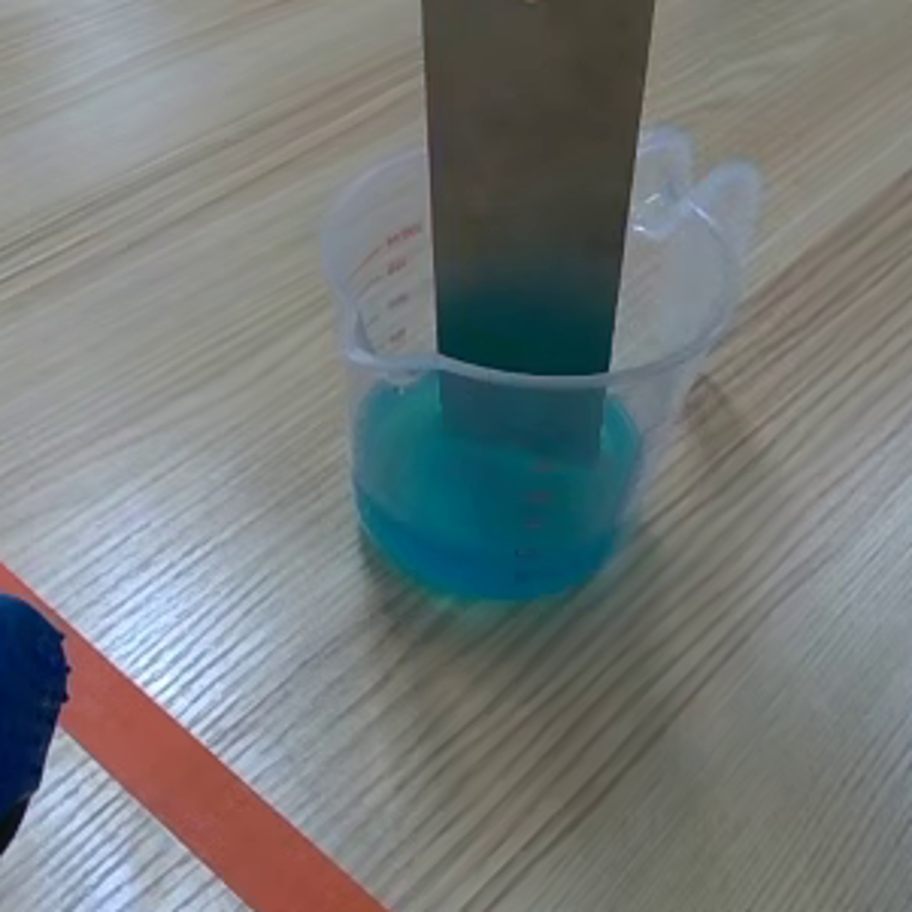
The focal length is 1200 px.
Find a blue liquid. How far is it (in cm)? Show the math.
Pixel: (483, 507)
Endpoints: (355, 474), (629, 509)
Apparent size = sqrt((629 - 355)**2 + (509 - 474)**2) = 276 px
True size ~ 6.8 cm
Depth = focal length * true size / apparent size = 1200 * 6.8 / 276 = 29.6 cm
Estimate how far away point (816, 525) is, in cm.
33.6
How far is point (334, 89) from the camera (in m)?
0.472
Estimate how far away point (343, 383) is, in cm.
36.1
